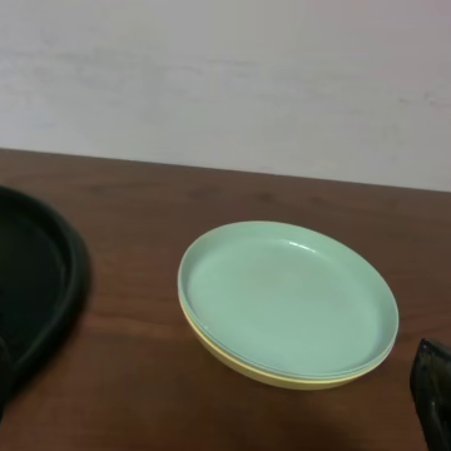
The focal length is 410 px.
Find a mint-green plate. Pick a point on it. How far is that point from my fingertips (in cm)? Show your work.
Where the fingertips would meet: at (204, 373), depth: about 9.5 cm
Mint-green plate: at (291, 297), depth: about 36.9 cm
Ahead = object depth - fingertip depth = 36.9 - 9.5 = 27.4 cm
Right of the fingertips: about 7.8 cm
Down from the fingertips: about 3.2 cm
Total distance = sqrt(ahead^2 + right^2 + down^2) = sqrt(27.4^2 + 7.8^2 + 3.2^2) = 28.7 cm
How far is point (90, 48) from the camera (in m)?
0.55
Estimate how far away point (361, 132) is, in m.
0.59
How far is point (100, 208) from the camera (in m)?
0.49
